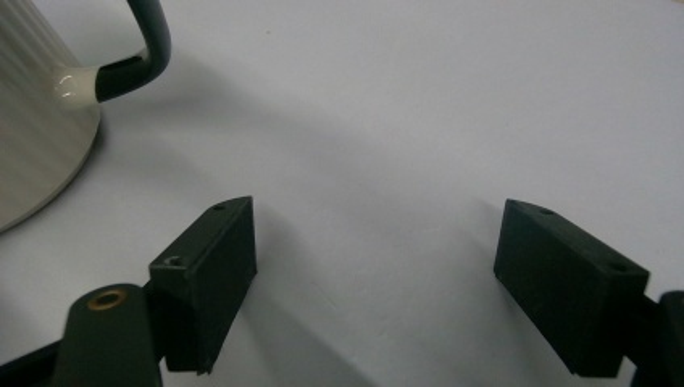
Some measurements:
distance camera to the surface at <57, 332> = 9.3 cm.
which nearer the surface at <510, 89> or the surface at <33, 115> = The surface at <33, 115>.
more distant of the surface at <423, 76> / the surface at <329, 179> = The surface at <423, 76>.
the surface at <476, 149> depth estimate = 12.5 cm.
